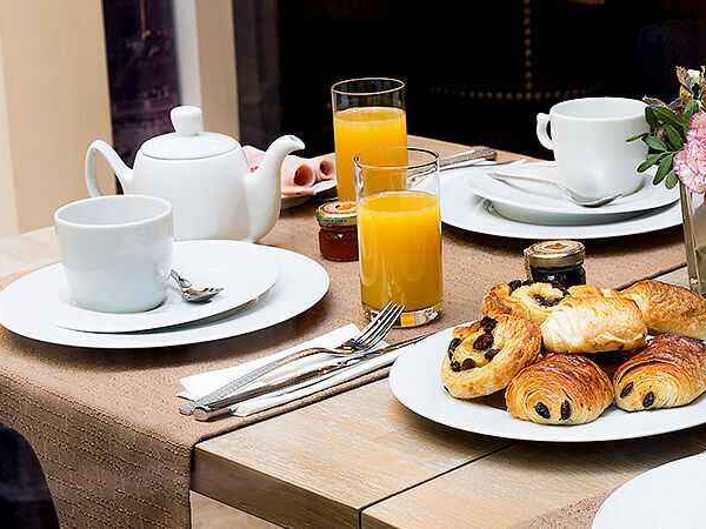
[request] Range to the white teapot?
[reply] 153cm
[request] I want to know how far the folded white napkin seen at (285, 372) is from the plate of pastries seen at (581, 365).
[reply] 22cm
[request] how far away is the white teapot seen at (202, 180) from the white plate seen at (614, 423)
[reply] 51cm
